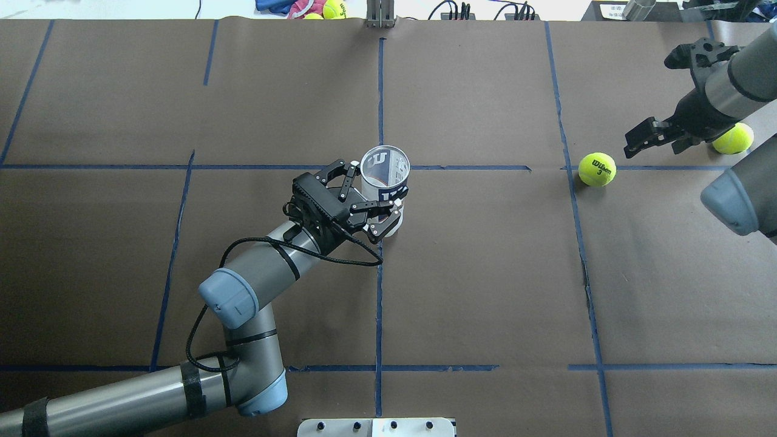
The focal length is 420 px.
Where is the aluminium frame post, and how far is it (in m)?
(380, 13), 0.991 m
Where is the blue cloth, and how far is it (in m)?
(283, 6), 1.173 m
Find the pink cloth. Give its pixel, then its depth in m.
(297, 7), 1.167 m
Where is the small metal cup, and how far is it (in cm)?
(634, 8), 107.4 cm
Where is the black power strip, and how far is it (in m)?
(447, 11), 1.143 m
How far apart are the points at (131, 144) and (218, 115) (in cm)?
19.1
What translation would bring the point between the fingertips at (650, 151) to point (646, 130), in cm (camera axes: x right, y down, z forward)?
-6.3, -1.8, -9.2
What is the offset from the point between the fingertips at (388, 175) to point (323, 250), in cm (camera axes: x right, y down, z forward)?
-9.0, 11.6, -9.7
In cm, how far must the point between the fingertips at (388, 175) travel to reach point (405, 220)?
18.4
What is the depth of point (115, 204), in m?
0.86
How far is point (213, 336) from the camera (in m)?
0.77
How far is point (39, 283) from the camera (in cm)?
79.8
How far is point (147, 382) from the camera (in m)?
0.56
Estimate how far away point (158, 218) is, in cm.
85.1
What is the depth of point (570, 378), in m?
0.75
